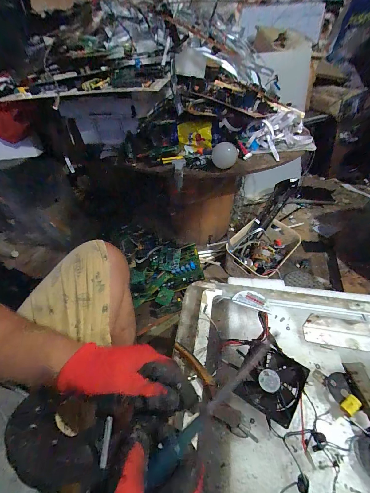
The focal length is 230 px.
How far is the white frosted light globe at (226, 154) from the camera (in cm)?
61.6
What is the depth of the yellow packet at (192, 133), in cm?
66.8
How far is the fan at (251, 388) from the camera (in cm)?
37.2
